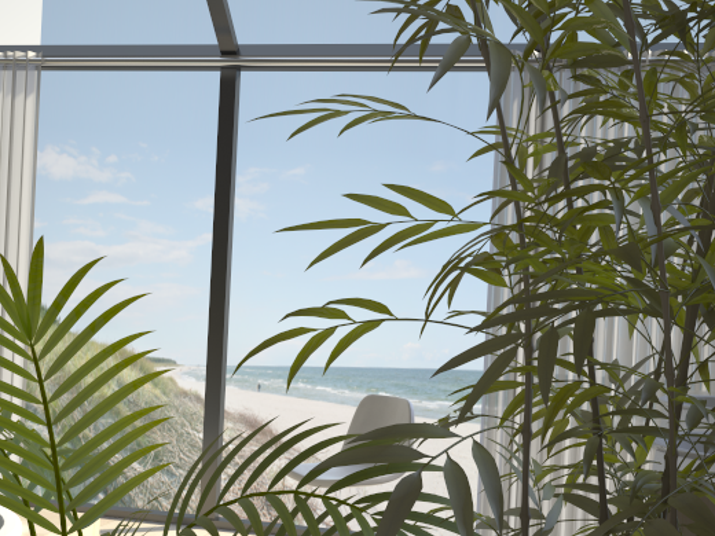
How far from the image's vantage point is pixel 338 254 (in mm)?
15606

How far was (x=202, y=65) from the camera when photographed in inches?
210

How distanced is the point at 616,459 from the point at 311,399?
1427 cm

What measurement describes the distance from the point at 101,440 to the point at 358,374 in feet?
46.7

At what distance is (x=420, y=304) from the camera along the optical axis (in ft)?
51.0

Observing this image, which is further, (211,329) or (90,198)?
(90,198)

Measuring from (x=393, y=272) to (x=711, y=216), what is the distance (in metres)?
14.3

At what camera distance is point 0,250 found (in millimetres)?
5576

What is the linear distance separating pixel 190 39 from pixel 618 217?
1470 cm

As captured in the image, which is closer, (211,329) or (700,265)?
(700,265)

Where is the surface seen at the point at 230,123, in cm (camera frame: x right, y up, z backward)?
(-57, 64, -542)

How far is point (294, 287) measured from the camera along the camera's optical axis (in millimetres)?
15586

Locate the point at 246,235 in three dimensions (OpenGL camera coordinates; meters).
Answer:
(-1.41, 0.41, -15.52)

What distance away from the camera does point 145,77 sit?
1520cm

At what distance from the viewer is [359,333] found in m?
1.35

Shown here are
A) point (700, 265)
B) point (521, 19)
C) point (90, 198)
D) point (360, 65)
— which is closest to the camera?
point (521, 19)

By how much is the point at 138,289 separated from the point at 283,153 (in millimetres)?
2529

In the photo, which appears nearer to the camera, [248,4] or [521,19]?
[521,19]

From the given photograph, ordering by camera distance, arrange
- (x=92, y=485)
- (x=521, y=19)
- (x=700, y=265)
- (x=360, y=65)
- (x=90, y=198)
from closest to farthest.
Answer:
1. (x=521, y=19)
2. (x=700, y=265)
3. (x=92, y=485)
4. (x=360, y=65)
5. (x=90, y=198)

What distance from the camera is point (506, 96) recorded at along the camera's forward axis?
500 centimetres

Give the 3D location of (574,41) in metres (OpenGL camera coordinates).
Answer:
(0.22, 0.23, -1.22)

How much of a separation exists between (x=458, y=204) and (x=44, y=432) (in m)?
5.86

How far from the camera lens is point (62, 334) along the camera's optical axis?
1319 millimetres
